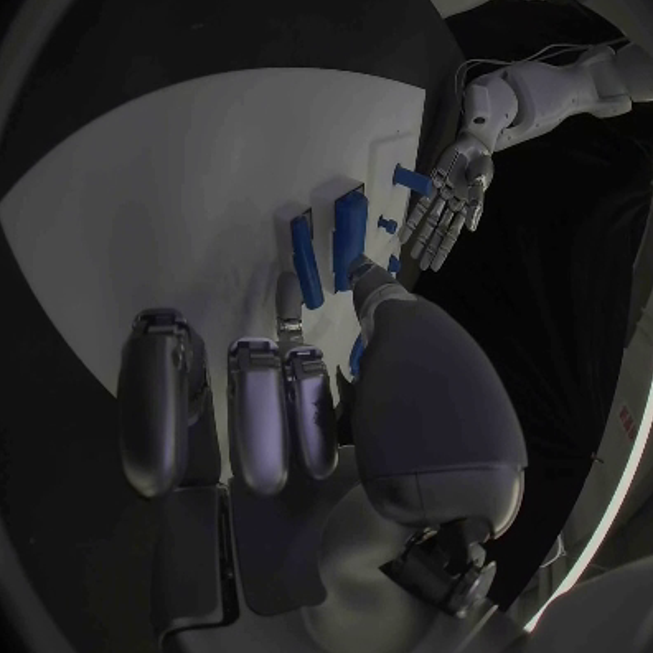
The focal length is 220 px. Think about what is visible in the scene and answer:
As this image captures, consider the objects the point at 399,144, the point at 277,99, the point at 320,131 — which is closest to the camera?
the point at 277,99

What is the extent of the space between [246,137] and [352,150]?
0.317ft

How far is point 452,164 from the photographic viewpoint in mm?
266

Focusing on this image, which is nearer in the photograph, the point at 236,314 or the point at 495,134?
the point at 236,314

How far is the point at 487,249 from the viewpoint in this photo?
2.073 feet

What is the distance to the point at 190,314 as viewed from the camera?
9.9cm

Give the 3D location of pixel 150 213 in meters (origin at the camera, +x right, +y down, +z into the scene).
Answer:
(-0.068, -0.034, 0.066)

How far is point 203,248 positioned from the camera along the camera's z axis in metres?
0.093

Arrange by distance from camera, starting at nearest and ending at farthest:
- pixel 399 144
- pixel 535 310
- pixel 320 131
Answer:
pixel 320 131
pixel 399 144
pixel 535 310

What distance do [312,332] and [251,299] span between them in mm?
85

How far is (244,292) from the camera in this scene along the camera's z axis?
0.411ft

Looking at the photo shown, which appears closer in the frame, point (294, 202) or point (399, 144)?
point (294, 202)

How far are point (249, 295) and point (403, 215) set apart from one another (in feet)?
0.885

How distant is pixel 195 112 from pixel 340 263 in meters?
0.118

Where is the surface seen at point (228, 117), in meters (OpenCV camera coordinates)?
(-0.044, -0.072, 0.075)

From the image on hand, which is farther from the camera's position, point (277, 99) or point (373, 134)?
point (373, 134)

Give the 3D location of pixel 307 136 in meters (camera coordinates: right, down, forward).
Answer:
(-0.012, -0.091, 0.114)

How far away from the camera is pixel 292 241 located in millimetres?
127

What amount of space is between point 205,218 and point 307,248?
0.059 metres

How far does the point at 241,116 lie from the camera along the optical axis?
79 mm

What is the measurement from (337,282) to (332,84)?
11.5 cm

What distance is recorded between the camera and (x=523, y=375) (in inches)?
23.91

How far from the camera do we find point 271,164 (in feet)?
0.341
